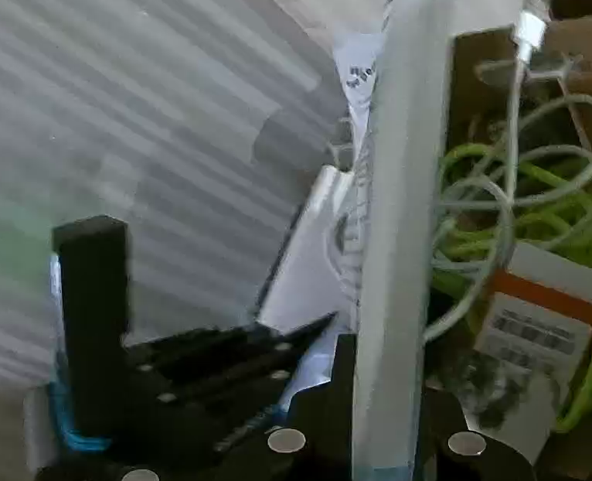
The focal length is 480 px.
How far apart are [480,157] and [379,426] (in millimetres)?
179

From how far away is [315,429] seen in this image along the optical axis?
87 millimetres

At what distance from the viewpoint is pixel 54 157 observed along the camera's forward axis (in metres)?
0.436

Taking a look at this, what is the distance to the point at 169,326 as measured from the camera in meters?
0.554

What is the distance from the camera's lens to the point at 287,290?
0.826ft

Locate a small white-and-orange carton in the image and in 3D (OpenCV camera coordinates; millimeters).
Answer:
(545, 314), at (86, 27, 148)

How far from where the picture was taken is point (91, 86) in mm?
413

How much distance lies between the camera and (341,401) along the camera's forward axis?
0.093 meters

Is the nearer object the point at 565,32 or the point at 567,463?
the point at 567,463

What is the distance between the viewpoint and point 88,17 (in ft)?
1.223

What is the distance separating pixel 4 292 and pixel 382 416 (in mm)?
481

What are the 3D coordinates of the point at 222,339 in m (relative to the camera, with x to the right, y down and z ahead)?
(-0.041, 0.054, 0.257)

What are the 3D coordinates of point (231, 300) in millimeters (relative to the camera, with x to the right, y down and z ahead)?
(-84, 77, 606)

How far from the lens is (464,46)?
0.232m

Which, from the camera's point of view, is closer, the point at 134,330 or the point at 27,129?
the point at 27,129

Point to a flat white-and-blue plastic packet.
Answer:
(404,206)

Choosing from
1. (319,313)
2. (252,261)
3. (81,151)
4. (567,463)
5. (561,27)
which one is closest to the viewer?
(567,463)

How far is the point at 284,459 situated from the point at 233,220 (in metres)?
0.492

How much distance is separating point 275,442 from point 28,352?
0.486 meters
